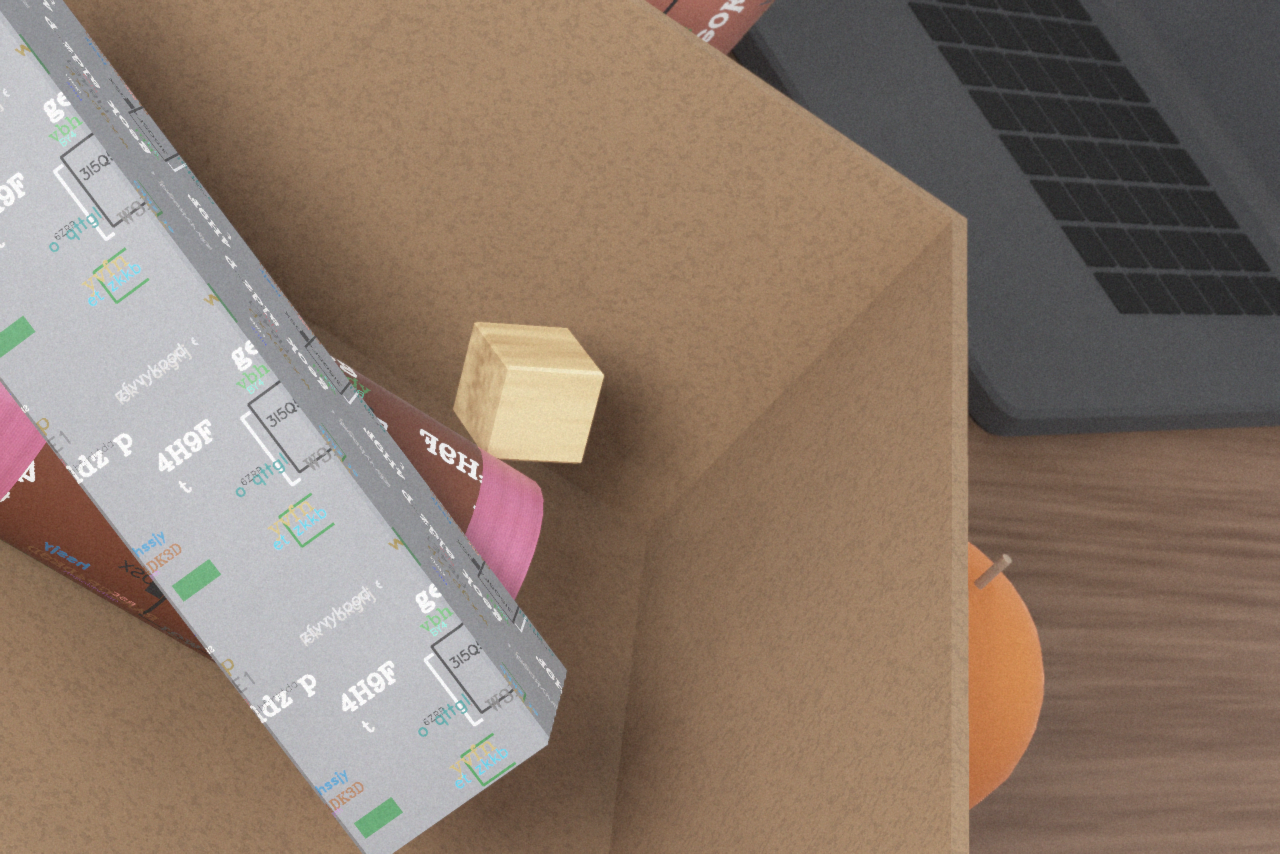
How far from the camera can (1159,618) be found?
94.5 cm

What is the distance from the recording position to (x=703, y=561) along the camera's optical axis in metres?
0.766

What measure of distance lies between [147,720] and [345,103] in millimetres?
158

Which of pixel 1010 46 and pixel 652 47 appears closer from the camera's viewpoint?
pixel 652 47

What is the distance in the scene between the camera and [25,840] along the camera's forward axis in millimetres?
619

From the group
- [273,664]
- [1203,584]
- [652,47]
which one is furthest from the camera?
[1203,584]

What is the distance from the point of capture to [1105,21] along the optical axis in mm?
1172

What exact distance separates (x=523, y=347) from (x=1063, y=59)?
18.78 inches

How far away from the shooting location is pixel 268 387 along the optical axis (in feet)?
1.891

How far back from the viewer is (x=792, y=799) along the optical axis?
0.656 meters

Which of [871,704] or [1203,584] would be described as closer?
[871,704]

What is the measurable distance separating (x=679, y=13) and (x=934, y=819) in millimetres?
278

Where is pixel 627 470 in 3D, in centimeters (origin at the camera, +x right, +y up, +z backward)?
(-0.3, -1.0, -79.9)

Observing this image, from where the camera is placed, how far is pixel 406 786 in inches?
23.15

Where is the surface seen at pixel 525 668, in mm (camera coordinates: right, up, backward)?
(-21, -44, -603)

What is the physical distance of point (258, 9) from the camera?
729 millimetres

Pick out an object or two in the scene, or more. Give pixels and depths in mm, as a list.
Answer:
- cube (528, 392): 688 mm

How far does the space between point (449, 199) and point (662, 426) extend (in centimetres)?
7.9
